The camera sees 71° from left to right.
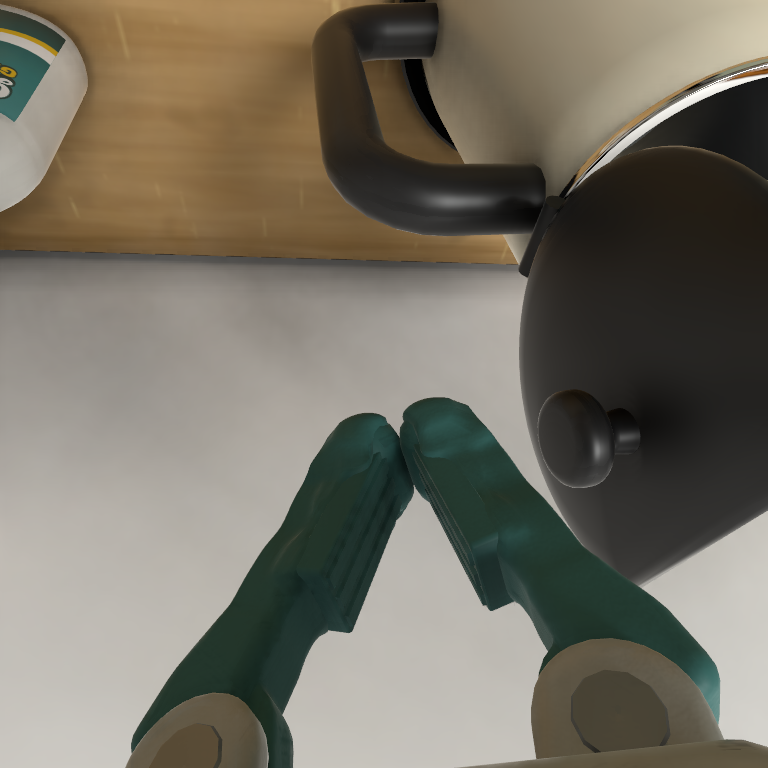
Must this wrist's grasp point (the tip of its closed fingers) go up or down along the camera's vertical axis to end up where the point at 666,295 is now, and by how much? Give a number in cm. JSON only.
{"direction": "up", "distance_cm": 3.3}

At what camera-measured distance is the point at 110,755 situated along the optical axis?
24.7cm

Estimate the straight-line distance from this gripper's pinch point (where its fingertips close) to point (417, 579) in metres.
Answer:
0.212

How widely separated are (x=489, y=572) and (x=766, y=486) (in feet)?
0.200

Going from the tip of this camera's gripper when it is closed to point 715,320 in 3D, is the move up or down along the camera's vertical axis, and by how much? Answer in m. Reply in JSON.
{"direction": "up", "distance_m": 0.026}

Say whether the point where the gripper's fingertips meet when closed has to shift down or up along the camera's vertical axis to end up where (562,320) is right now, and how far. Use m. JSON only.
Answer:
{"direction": "up", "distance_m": 0.032}

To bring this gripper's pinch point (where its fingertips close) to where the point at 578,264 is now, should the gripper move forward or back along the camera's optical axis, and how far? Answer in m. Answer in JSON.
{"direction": "forward", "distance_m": 0.026}

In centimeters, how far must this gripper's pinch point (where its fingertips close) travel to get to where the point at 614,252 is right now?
7.0

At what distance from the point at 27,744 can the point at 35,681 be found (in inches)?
1.02

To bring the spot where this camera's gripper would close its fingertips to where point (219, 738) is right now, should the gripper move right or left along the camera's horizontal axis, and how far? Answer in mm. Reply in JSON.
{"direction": "left", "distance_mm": 25}

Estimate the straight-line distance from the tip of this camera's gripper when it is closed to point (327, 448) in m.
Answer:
0.020

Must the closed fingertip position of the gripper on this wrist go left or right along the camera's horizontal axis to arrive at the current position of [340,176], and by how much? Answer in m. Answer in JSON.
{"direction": "left", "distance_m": 0.020}

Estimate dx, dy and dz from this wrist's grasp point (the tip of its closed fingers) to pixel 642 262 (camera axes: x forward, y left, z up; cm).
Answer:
(0.2, -5.4, 4.1)

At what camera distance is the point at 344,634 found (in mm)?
288

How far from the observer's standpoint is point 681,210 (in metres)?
0.114

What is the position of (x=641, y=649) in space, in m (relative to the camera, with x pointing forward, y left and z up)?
(0.061, -0.029, -0.030)

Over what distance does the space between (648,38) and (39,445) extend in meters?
0.367

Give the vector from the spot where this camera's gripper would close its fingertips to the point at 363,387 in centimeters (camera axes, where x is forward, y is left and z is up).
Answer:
(26.5, 2.0, 1.1)

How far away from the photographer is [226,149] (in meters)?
0.370

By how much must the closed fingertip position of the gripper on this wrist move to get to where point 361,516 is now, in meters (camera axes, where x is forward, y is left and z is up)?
(-0.024, 0.009, -0.011)
